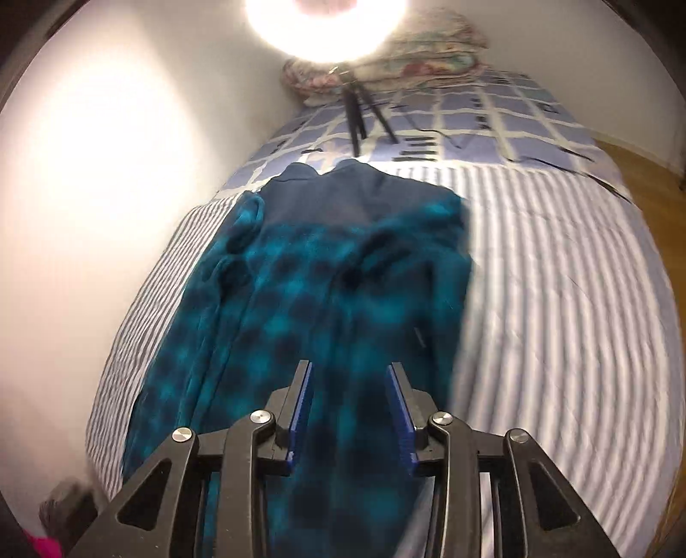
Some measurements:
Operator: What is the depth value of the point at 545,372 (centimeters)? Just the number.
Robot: 18.2
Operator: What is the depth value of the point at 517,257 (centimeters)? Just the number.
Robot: 25.2
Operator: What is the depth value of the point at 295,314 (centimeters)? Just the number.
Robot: 29.3
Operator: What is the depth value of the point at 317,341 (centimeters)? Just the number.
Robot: 26.0
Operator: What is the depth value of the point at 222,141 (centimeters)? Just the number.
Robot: 67.7
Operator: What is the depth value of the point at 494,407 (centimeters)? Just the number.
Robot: 18.6
